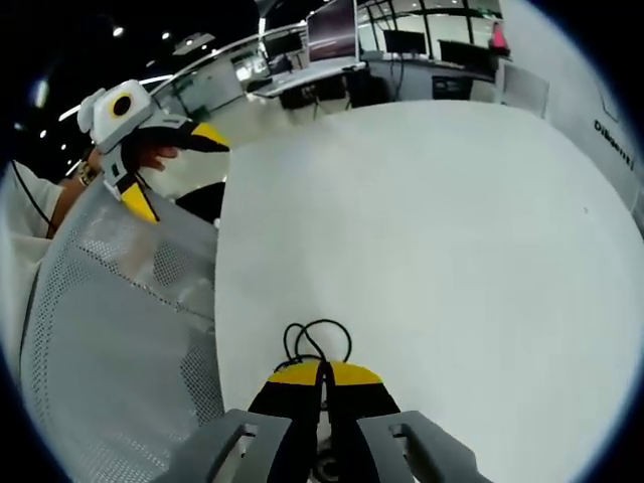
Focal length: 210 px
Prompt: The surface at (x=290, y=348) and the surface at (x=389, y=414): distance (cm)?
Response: 11.5 cm

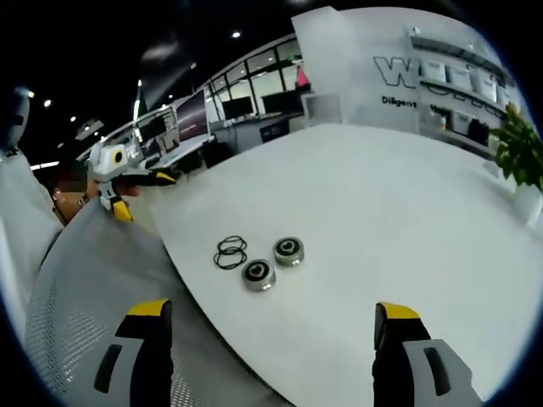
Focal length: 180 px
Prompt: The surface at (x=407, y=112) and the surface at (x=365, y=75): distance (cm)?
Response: 146.6 cm

